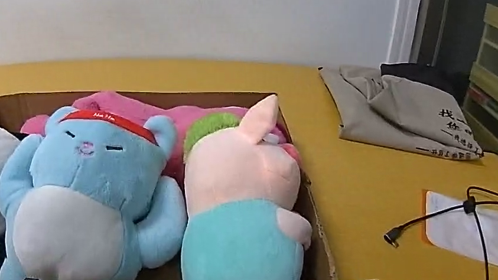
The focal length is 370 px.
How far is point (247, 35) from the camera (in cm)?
85.2
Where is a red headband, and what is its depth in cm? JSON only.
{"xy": [125, 124], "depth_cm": 31.5}
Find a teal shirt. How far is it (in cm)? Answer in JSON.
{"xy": [237, 254], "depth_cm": 26.2}
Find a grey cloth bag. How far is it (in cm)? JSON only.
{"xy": [388, 111], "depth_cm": 59.9}
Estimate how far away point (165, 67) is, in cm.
84.5
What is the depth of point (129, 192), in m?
0.300
